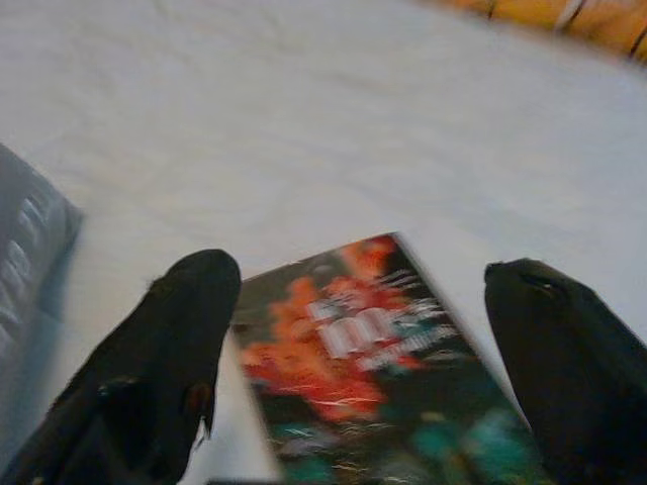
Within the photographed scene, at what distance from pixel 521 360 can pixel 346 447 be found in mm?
168

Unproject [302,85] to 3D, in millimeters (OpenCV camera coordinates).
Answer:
(-32, -200, 513)

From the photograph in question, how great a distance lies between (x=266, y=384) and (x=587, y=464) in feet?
0.66

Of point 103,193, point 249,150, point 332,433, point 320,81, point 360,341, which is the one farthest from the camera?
point 320,81

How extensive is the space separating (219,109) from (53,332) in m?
0.29

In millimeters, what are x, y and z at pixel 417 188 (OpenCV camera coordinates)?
(85, -54, 396)

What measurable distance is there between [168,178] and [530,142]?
0.39 metres

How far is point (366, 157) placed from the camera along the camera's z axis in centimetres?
42.4

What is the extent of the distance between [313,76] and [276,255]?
30.8 centimetres

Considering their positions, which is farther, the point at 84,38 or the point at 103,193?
the point at 84,38

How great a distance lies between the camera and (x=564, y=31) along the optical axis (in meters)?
0.68

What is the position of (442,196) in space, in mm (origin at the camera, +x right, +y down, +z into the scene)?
(108, -46, 391)

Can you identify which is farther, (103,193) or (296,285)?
(103,193)

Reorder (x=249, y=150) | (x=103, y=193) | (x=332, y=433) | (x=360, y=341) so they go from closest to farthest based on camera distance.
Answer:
(x=332, y=433) → (x=360, y=341) → (x=103, y=193) → (x=249, y=150)

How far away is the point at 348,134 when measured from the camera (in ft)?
1.47

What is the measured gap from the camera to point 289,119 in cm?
46.0

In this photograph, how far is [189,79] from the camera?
19.81 inches

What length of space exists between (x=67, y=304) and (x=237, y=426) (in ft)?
0.49

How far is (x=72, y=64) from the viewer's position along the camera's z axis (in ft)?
1.67

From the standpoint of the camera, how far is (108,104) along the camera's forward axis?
1.490ft

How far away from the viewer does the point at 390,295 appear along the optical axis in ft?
0.95

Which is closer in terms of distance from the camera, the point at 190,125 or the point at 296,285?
the point at 296,285

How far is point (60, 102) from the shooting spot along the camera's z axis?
45.0cm
